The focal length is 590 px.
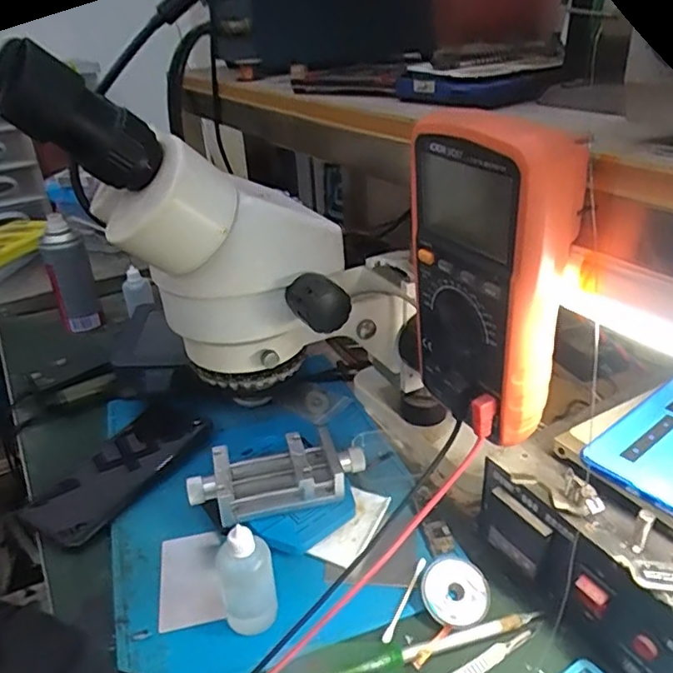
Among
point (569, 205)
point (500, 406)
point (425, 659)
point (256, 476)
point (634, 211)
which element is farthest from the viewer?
point (256, 476)

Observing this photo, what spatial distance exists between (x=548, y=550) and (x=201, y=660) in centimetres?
23.5

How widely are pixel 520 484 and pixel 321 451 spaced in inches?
6.63

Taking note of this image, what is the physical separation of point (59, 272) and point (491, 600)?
2.171 ft

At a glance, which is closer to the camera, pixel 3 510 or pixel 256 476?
pixel 256 476

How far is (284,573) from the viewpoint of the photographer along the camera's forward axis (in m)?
0.436

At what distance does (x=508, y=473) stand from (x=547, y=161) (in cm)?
21.8

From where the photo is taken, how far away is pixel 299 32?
62.1 cm

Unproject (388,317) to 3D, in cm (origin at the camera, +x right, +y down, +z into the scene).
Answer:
(4.0, -1.4, 44.9)

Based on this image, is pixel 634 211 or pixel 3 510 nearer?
pixel 634 211

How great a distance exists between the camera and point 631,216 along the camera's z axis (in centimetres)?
29.9

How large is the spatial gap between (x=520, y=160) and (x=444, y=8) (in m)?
0.368

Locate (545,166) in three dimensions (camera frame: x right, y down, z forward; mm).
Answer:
(89, -73, 250)

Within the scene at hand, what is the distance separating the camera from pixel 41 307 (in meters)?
0.846

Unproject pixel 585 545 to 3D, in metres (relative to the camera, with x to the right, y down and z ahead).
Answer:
(0.149, 0.125, 0.351)

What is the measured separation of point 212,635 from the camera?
15.51 inches

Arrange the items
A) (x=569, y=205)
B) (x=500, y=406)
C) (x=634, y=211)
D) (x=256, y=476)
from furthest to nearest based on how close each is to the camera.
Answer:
(x=256, y=476)
(x=500, y=406)
(x=634, y=211)
(x=569, y=205)

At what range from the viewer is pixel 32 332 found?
815 millimetres

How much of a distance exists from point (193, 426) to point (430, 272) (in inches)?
13.55

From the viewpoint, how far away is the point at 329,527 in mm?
450

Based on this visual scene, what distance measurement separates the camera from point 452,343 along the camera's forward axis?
0.355 meters

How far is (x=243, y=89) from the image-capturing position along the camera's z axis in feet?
2.080

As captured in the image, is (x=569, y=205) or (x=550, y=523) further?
(x=550, y=523)
